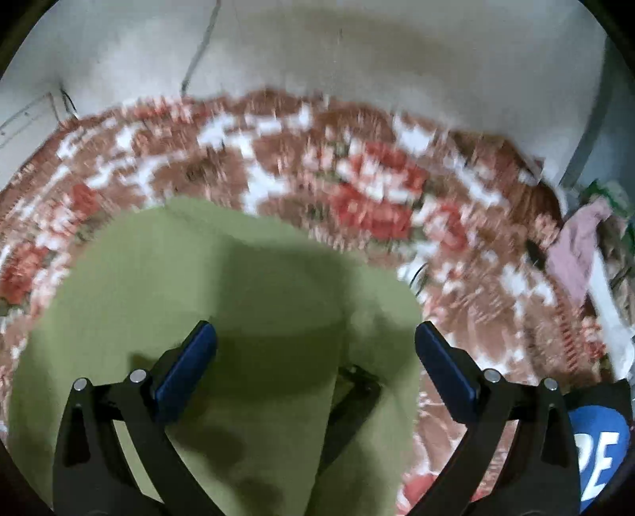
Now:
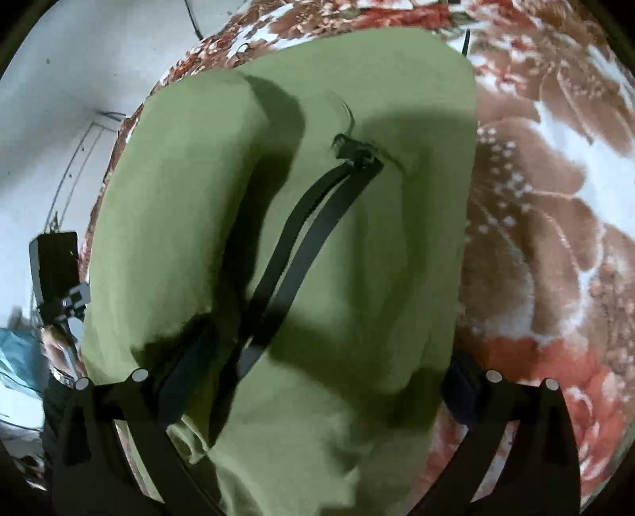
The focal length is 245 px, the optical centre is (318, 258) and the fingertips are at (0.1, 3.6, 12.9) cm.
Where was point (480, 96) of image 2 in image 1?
[416, 332]
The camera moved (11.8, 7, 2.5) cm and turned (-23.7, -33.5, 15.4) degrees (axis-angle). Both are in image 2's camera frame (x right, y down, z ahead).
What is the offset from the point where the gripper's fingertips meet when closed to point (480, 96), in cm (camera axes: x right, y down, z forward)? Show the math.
Same point in image 1: (416, 332)
Lens distortion: too large to triangulate
Depth ≈ 12.1 cm
Right of the camera ≈ 12.1 cm
Down from the camera ≈ -12.1 cm
Offset = (right, down, depth) − fingertips = (12.1, -12.1, 12.1) − (0.1, 3.6, 12.9) = (12.0, -15.7, -0.8) cm
Between the fingers? no
